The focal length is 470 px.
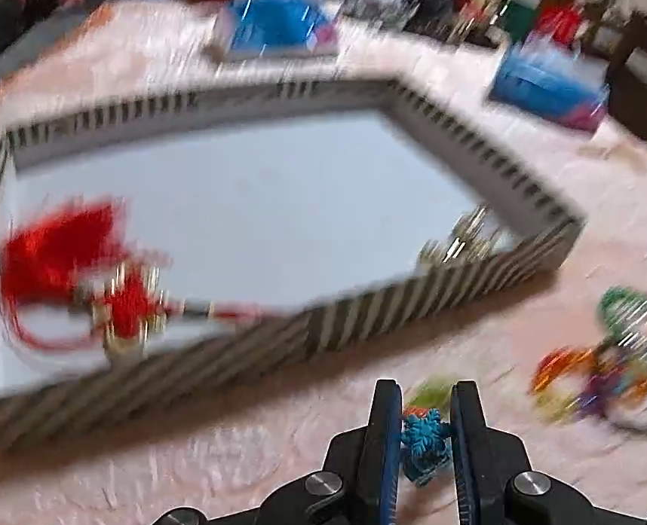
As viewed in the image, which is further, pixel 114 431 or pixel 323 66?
pixel 323 66

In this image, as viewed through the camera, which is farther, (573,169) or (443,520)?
(573,169)

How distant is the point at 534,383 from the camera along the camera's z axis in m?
0.202

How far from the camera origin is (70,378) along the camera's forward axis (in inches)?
5.53

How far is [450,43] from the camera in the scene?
642mm

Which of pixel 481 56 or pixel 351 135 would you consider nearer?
pixel 351 135

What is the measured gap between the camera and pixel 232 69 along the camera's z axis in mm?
458

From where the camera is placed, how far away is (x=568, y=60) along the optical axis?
0.449 m

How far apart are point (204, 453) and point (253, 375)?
0.132ft

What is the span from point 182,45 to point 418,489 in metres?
0.539

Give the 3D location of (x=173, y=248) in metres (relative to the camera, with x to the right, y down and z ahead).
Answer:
(-0.082, -0.008, 0.245)

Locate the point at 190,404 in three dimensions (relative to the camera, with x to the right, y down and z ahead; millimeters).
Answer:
(-57, 57, 181)

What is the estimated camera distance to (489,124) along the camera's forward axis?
0.430 metres

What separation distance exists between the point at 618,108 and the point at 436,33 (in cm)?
58.4

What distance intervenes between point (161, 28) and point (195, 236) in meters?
0.460

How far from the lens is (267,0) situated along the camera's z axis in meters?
0.463

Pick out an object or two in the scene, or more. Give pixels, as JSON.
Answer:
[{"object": "braided cord bracelet", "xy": [427, 446]}]

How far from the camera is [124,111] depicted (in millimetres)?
307
